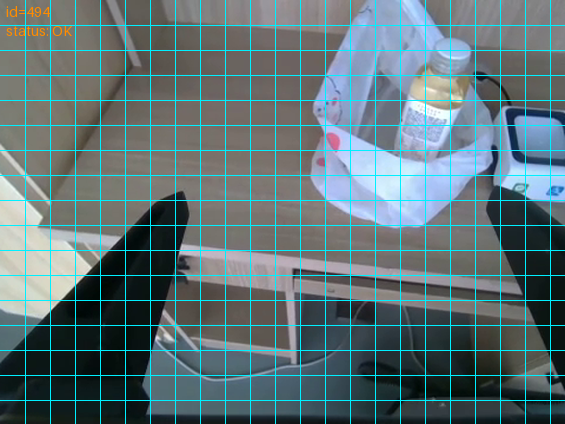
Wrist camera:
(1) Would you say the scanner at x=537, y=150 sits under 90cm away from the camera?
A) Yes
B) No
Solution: A
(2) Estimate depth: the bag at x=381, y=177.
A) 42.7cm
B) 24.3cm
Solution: A
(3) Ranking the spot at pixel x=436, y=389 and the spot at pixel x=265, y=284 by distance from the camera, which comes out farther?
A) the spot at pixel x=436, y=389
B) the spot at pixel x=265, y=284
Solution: A
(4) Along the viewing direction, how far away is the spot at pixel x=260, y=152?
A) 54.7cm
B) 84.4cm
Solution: A
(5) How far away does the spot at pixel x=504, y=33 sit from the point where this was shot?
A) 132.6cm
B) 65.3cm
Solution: B
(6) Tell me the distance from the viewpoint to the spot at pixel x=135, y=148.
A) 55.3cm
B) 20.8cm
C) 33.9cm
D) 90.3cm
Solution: A
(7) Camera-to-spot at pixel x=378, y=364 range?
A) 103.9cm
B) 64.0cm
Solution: A
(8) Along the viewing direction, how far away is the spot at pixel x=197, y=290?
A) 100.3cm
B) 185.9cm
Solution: A
